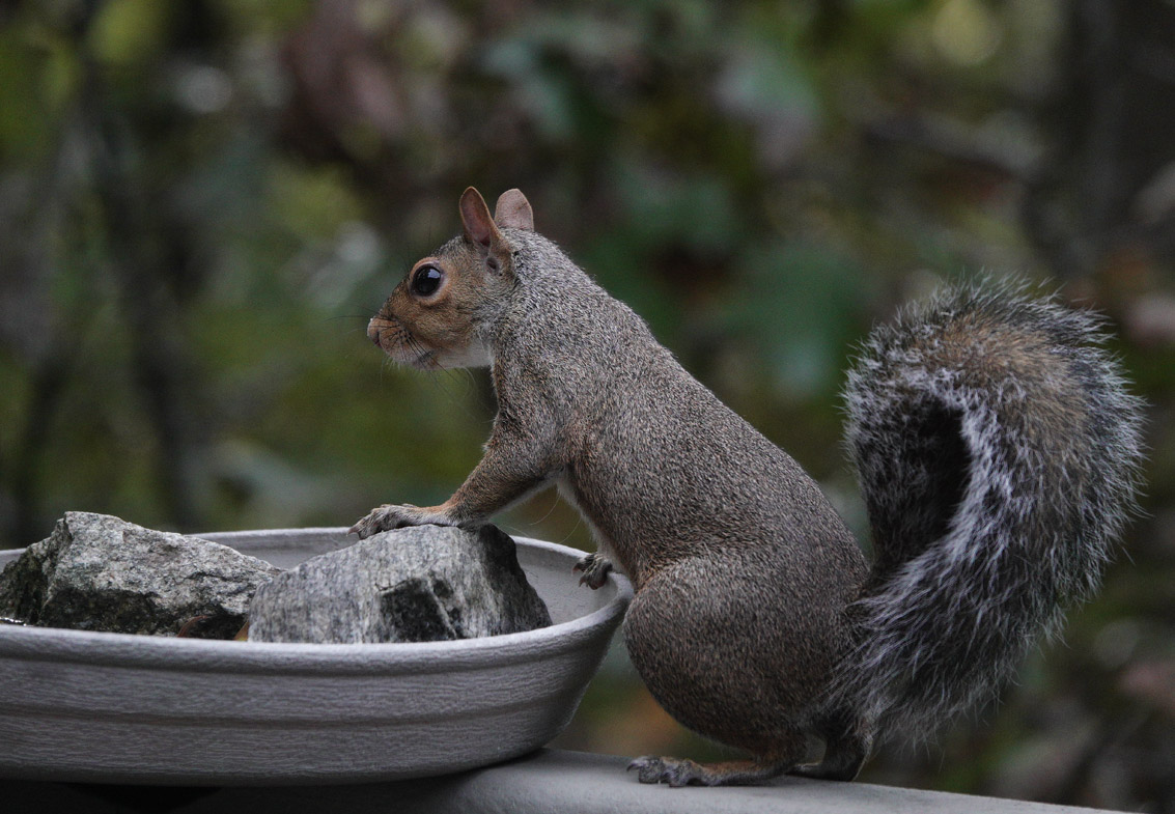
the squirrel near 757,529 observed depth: 74 cm.
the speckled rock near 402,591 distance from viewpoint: 72 cm.
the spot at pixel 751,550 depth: 74 cm.
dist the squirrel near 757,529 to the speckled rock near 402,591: 14 cm.
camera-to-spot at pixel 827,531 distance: 75 cm.
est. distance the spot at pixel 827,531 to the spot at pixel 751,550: 4 cm.
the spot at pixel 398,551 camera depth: 73 cm.
